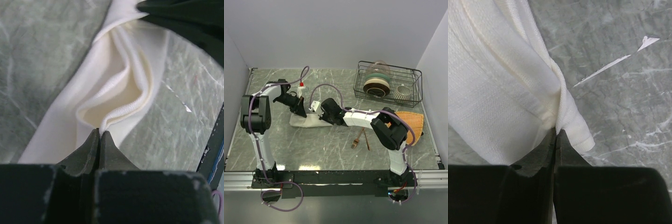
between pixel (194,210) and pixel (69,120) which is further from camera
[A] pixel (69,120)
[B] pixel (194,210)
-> A
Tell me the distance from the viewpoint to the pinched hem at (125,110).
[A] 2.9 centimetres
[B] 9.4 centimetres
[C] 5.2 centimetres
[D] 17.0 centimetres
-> D
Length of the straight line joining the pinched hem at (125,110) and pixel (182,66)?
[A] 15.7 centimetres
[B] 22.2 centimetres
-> A
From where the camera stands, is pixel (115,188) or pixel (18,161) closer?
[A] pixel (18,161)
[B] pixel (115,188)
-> B
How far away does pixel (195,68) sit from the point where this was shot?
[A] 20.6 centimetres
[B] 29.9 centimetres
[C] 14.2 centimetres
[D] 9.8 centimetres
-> B
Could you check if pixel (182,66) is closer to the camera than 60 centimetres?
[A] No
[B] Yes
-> B
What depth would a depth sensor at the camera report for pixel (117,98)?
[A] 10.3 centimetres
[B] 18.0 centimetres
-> B
